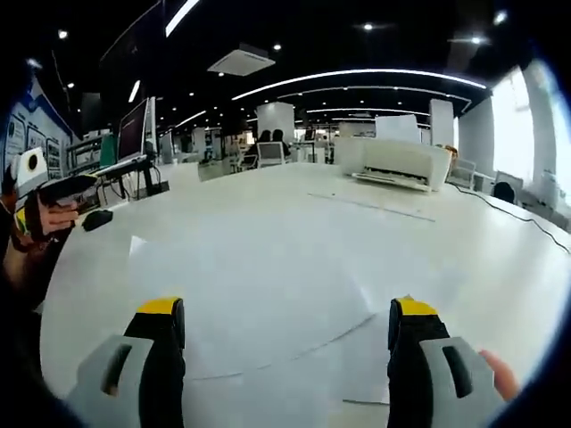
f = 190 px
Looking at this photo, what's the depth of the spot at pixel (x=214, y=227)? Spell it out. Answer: Twenty-eight centimetres.
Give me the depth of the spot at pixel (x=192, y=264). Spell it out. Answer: Nineteen centimetres.
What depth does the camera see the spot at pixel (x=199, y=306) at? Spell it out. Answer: Thirteen centimetres.
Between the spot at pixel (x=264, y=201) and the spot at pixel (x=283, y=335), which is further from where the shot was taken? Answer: The spot at pixel (x=264, y=201).
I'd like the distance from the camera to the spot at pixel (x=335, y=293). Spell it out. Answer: Fifteen centimetres.
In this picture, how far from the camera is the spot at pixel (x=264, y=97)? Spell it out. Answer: Four hundred ninety-eight centimetres.
